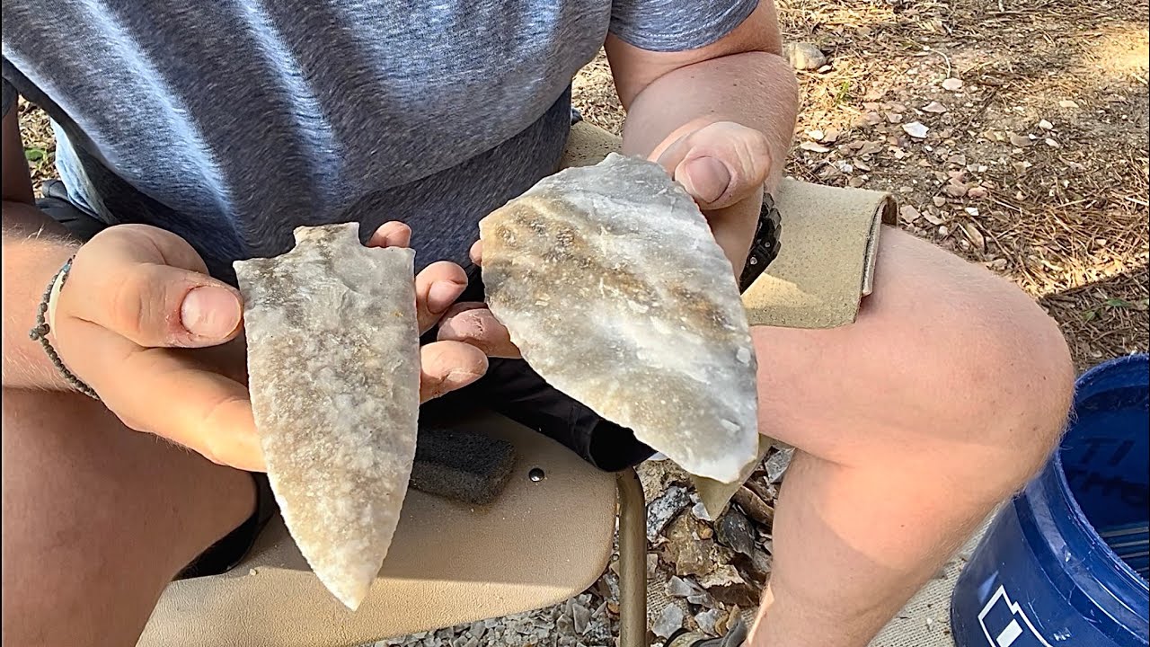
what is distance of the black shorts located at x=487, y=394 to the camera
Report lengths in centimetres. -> Close to 66.0 centimeters.
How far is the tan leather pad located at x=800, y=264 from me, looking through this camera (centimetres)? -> Estimated at 65.9 centimeters.
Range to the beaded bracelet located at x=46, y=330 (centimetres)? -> 51.8 centimeters, roughly.
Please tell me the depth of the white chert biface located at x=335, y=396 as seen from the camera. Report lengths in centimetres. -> About 48.7 centimeters from the camera.
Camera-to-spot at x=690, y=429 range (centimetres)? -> Somewhere near 46.8 centimeters.
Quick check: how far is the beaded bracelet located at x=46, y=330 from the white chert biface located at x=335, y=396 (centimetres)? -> That's roughly 12.8 centimeters.
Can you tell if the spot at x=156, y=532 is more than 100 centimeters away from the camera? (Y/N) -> N
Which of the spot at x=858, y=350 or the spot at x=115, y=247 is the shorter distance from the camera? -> That would be the spot at x=115, y=247.
